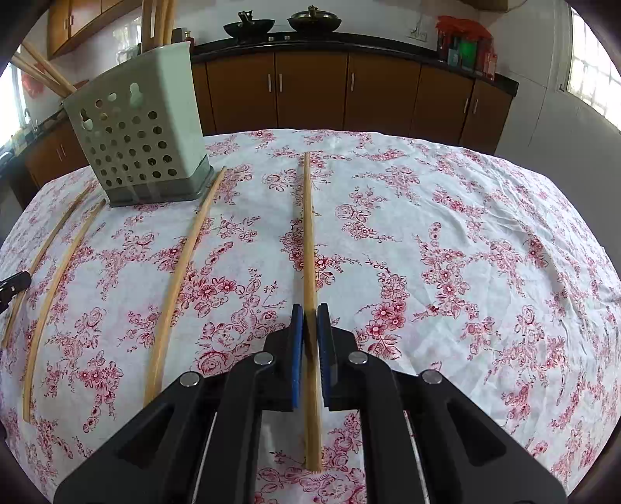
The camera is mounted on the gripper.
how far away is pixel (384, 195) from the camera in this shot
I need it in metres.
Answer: approximately 0.206 m
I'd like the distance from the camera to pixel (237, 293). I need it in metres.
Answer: approximately 0.138 m
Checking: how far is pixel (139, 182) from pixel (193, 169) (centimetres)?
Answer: approximately 6.0 cm
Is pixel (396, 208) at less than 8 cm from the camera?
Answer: no
